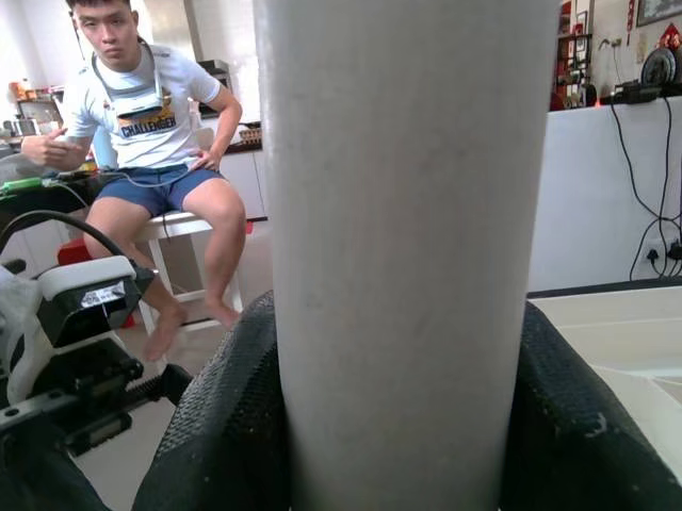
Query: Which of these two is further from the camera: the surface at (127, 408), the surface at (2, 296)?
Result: The surface at (127, 408)
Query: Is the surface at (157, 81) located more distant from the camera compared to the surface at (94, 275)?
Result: Yes
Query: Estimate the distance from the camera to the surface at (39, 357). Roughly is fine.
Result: About 23 cm
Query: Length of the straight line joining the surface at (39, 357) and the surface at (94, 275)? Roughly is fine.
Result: About 5 cm
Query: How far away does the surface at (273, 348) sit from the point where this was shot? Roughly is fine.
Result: About 7 cm
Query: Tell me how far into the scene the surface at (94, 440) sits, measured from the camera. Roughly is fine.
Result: About 26 cm
